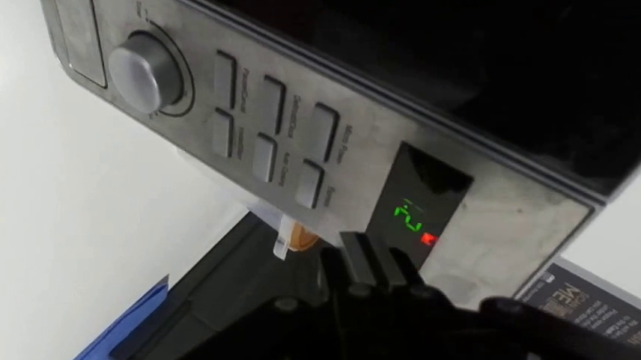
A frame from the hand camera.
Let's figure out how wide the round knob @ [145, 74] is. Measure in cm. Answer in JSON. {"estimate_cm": 3.1}
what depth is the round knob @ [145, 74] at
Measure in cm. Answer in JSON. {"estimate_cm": 22.3}
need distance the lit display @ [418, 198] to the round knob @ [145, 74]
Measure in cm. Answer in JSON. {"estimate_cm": 11.9}
